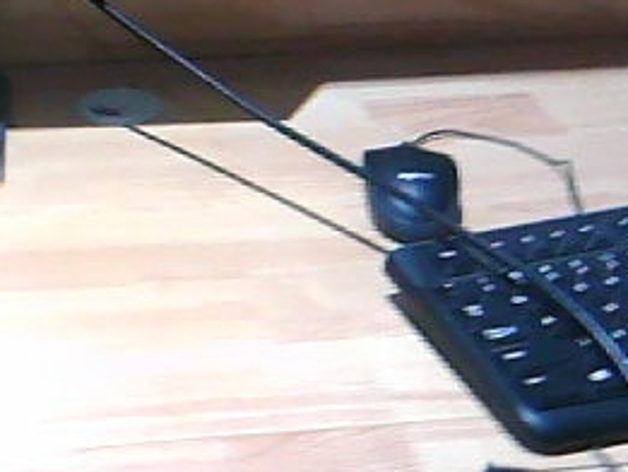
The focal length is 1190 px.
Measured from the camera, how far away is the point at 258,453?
568 millimetres

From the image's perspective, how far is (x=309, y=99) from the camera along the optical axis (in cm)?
92.8

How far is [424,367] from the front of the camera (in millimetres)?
637

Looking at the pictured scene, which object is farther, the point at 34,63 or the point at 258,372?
the point at 34,63

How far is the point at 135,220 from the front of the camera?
0.752m

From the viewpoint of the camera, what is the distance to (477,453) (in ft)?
1.902

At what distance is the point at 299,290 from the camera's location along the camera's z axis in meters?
0.695

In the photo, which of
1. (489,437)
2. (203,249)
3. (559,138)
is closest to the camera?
(489,437)

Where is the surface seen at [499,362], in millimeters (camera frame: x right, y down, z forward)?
(90, 62, 602)

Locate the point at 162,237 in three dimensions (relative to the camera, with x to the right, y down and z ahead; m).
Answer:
(-0.093, 0.001, 0.736)

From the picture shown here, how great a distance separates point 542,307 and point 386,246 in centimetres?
13.3

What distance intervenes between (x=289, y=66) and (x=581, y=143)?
0.239 m

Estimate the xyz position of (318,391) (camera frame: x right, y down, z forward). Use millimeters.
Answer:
(2, 79, 613)

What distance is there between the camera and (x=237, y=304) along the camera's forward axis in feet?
2.226

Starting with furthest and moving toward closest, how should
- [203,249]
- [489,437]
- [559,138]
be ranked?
[559,138] > [203,249] > [489,437]

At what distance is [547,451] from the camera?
0.584 m

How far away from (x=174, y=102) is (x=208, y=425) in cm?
38.1

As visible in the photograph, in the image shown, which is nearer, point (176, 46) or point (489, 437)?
point (489, 437)

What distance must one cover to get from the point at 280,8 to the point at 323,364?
441mm

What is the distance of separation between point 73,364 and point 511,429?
0.222 meters

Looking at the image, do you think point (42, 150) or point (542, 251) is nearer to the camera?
point (542, 251)

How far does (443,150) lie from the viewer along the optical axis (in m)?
0.869

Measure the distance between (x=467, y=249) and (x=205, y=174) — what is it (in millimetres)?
213
